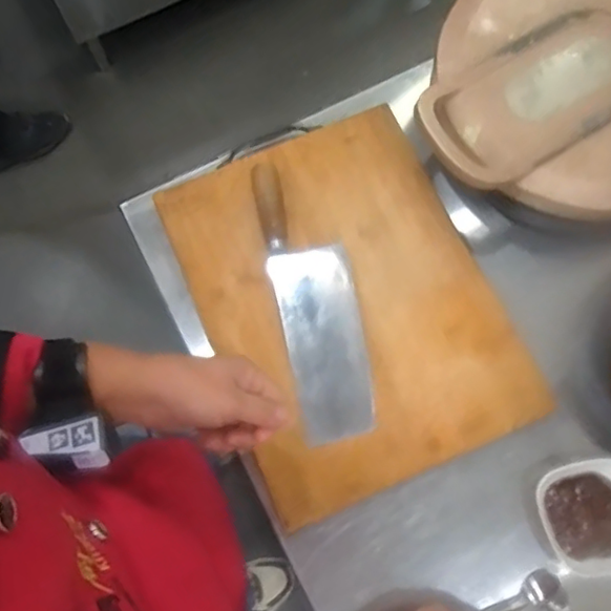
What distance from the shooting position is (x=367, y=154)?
72.6 centimetres

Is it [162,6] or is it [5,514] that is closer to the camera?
[5,514]

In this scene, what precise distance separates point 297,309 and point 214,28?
1443 millimetres

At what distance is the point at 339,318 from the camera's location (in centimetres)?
65.6

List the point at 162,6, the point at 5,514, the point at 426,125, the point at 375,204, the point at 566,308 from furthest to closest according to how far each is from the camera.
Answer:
the point at 162,6
the point at 566,308
the point at 375,204
the point at 426,125
the point at 5,514

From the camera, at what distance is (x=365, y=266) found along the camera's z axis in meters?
0.670

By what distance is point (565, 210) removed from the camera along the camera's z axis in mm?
635

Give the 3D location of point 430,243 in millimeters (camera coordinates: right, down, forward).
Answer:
(137, -68, 679)

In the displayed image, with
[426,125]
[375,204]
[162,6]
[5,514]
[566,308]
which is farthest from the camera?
[162,6]

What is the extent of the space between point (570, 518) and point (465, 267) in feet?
0.885

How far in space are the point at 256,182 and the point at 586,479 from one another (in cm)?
45.3

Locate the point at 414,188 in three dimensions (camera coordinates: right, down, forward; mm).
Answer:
(124, -134, 713)

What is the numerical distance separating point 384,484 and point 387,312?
0.177m

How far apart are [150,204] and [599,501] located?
0.573 meters

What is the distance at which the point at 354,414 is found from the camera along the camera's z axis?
0.637 meters

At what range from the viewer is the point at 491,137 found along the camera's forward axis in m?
0.660

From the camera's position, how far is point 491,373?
64.5 cm

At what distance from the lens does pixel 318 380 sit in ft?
2.127

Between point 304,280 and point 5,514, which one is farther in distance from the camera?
point 304,280

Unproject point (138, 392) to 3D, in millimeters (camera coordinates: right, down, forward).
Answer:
(-120, 62, 446)

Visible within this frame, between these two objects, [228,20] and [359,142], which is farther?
[228,20]

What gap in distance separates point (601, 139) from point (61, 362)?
0.557m

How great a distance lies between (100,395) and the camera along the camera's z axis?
0.442m
